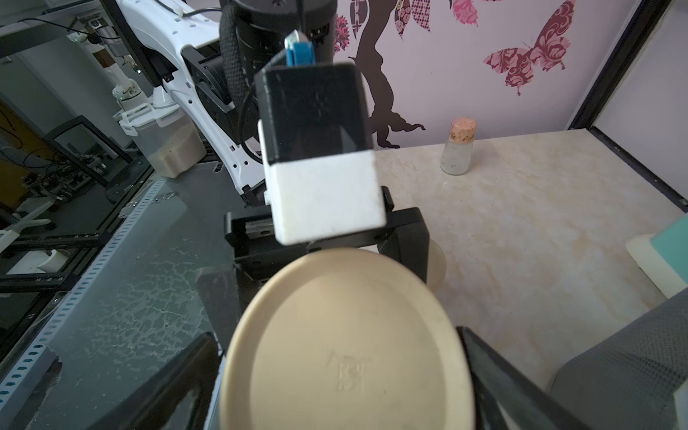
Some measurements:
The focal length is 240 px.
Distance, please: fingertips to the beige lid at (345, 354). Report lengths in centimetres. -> 1.4 cm
